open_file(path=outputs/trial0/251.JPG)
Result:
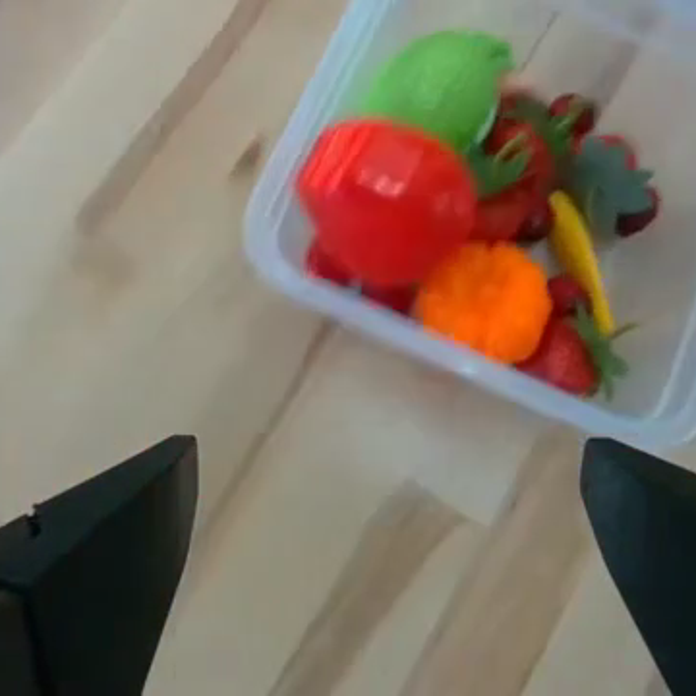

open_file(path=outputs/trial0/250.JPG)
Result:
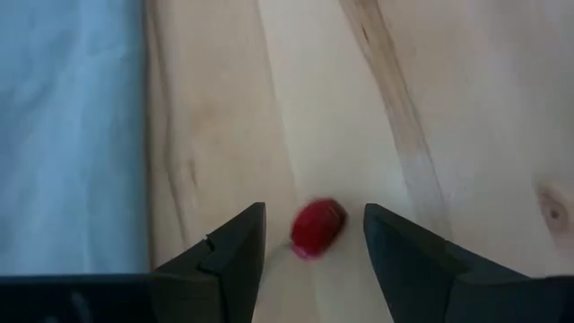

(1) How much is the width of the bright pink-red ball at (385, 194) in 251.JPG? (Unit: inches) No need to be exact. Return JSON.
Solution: {"value_in": 2}
